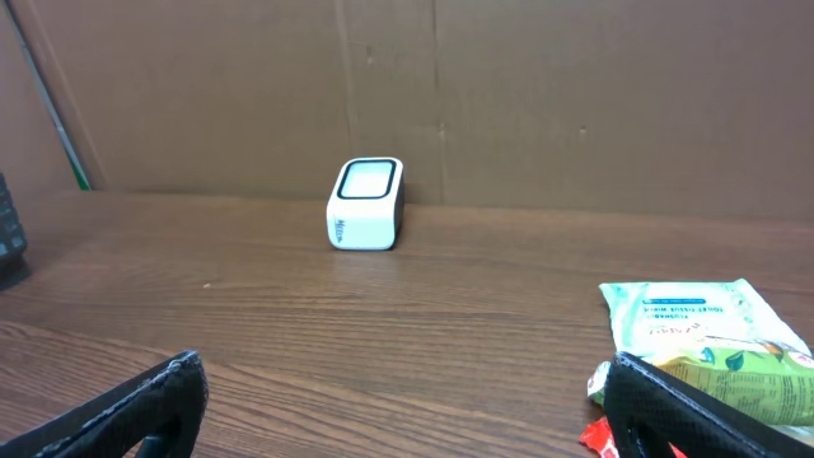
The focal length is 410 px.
* **the package at (693, 317) lateral offset from jaws:** Right 23.8 cm.
* **the package at (693, 317) offset from fingertips along pointing direction:** 20.6 cm.
